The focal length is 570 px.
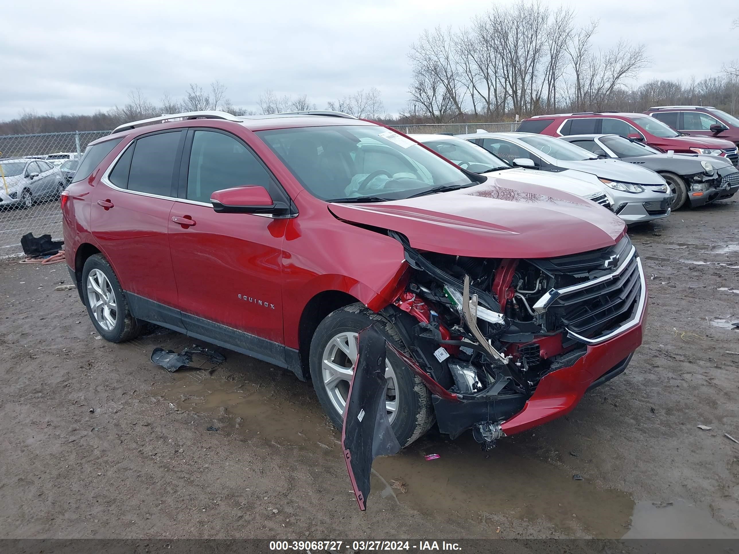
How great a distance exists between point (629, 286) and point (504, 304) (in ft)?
3.01

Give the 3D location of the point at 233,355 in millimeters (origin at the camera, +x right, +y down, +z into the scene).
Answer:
(-1163, 671, 4895)

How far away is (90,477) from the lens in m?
3.21

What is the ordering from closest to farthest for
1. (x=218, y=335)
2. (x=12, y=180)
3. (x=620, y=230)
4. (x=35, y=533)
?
(x=35, y=533), (x=620, y=230), (x=218, y=335), (x=12, y=180)

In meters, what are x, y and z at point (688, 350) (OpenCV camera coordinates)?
(2.50, 0.58, 4.47)

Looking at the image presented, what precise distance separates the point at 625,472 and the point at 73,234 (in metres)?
4.92

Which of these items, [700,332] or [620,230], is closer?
[620,230]

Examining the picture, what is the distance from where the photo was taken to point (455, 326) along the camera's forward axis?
2.92 meters

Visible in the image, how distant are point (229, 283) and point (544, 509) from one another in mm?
2334

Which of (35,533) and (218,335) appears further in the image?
(218,335)

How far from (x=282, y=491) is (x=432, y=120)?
38.2 metres

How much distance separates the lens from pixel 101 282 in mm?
5191

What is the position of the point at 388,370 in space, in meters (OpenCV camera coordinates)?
(0.10, 0.49, 3.01)

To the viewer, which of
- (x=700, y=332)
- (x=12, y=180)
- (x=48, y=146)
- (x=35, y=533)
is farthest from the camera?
(x=12, y=180)

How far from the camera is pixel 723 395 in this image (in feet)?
12.2

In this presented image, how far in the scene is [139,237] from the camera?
4.48 metres

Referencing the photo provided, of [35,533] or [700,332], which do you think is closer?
[35,533]

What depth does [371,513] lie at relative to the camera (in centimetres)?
280

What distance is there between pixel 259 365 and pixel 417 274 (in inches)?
84.2

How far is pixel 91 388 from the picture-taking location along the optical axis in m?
4.38

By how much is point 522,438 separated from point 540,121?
11.4 m

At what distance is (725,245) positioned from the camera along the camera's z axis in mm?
8070

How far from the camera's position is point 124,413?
3951 mm
